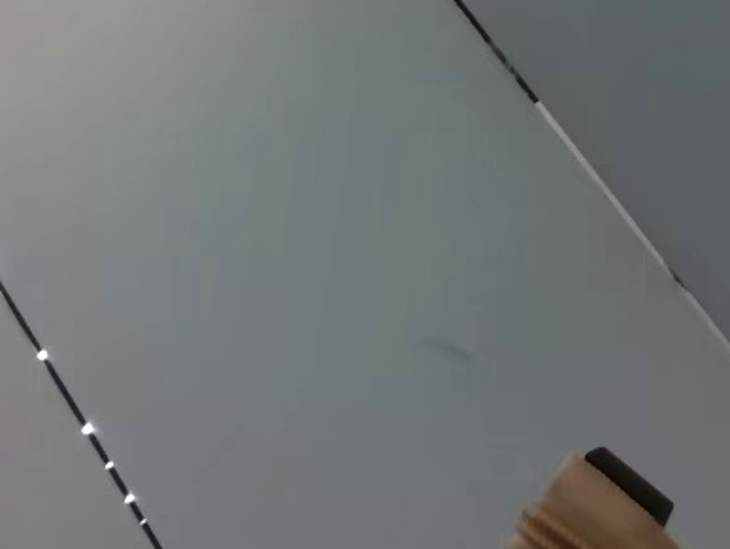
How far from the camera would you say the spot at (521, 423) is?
~0.794 metres.
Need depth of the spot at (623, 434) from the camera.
~0.793 metres.
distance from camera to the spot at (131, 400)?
~0.790 metres.
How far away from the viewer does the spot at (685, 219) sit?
~0.784 metres.
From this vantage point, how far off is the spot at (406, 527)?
~0.771 metres.
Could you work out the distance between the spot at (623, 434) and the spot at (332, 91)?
~0.330 metres.
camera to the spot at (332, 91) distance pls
~0.862 metres.
